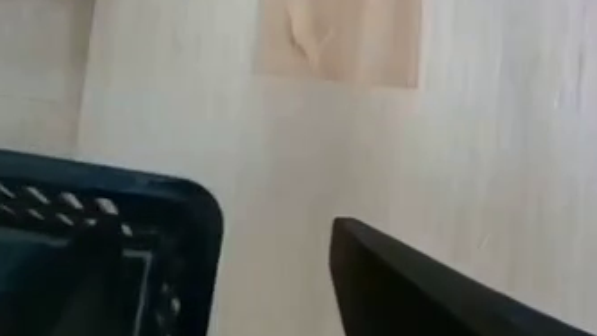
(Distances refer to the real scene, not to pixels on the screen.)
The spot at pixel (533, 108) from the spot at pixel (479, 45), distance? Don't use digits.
two centimetres
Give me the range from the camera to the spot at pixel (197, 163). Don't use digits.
fifteen centimetres
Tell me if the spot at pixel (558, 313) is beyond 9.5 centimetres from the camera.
yep
